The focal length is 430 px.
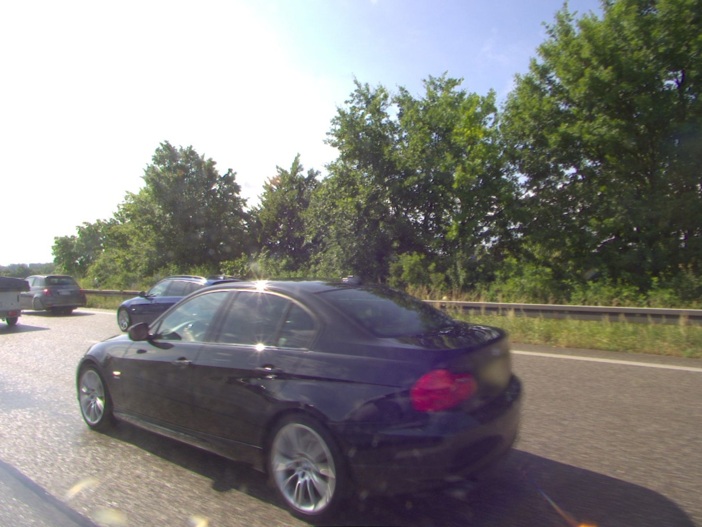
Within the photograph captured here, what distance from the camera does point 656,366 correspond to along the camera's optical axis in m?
6.83

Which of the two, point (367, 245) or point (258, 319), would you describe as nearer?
point (258, 319)

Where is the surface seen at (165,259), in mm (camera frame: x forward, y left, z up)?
(24378, 10454, 196)

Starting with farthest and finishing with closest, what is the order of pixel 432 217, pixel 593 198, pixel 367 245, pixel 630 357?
pixel 432 217 → pixel 367 245 → pixel 593 198 → pixel 630 357

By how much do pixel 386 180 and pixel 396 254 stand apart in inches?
170

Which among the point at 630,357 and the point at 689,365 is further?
the point at 630,357

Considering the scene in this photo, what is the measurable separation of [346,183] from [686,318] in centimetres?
1392

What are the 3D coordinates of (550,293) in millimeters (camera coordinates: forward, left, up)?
(12670, -5899, -849)

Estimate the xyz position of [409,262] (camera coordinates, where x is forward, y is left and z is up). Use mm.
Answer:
(14481, -1954, 26)

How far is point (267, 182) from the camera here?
25.4 m

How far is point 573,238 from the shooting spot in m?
12.8

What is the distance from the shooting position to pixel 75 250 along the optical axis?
37.5m

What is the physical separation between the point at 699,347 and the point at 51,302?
61.9 feet

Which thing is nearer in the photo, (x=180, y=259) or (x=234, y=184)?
(x=180, y=259)

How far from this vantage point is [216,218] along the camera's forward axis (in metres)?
23.8

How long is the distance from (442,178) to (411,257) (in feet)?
11.8

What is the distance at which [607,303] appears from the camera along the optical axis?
1098cm

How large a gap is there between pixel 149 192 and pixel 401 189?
50.2 feet

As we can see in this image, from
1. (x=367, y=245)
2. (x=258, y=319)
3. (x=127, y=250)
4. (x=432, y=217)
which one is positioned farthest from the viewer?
(x=127, y=250)

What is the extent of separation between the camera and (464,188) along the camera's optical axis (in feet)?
51.7

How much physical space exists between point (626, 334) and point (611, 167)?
225 inches

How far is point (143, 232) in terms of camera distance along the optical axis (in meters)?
26.4

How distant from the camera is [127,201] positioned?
28.7 meters
